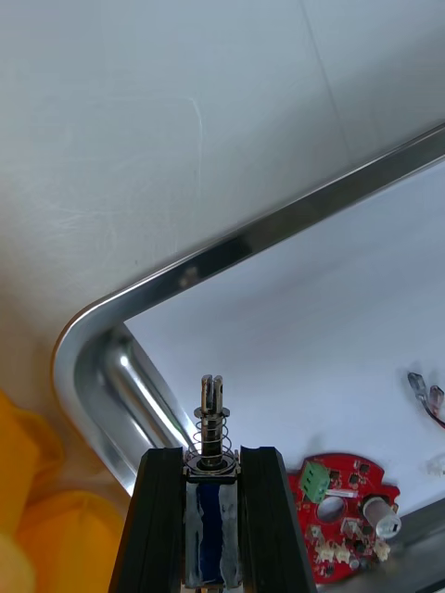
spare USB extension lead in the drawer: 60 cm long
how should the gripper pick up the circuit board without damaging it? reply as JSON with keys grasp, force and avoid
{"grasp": "by the bare edges of the board", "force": "light", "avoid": "squeezing or pulling on the mounted components"}
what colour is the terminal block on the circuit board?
green
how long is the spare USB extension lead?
The spare USB extension lead is 60 cm long.
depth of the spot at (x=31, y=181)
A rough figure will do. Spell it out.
One hundred fifty-three millimetres
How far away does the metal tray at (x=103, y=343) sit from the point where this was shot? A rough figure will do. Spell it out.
One hundred sixty-one millimetres
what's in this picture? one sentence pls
A gripper with dark fingers and a spring-loaded metal tip is over a shiny metal tray with a white bottom, with a red circuit board at the lower right and something yellow-orange at the lower left.
